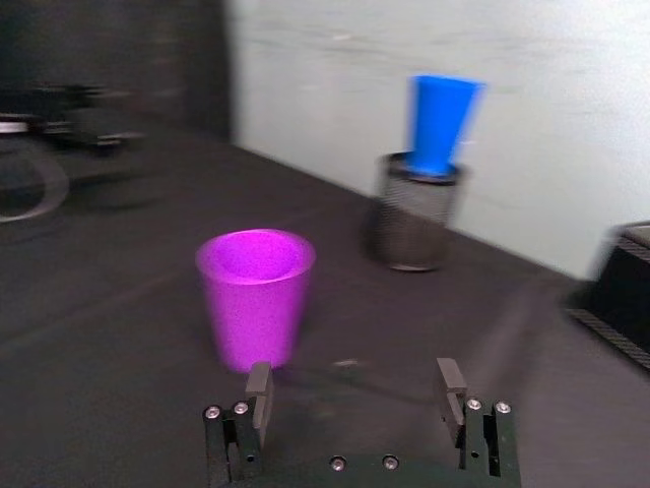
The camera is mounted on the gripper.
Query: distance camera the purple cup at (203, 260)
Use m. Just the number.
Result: 0.388
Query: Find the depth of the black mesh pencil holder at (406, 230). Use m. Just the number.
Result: 0.384
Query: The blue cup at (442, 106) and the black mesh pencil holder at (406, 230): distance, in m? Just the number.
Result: 0.115
